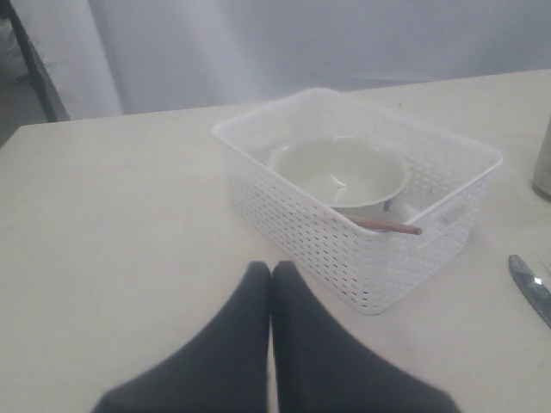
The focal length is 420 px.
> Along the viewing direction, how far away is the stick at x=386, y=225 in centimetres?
26.9 cm
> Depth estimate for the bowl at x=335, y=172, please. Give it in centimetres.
47.2 cm
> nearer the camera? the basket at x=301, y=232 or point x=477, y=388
point x=477, y=388
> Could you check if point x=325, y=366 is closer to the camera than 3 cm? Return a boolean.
false
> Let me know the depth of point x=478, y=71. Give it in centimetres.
98.7 cm
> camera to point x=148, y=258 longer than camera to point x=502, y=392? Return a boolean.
true
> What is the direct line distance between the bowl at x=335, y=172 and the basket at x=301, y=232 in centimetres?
15.4 cm
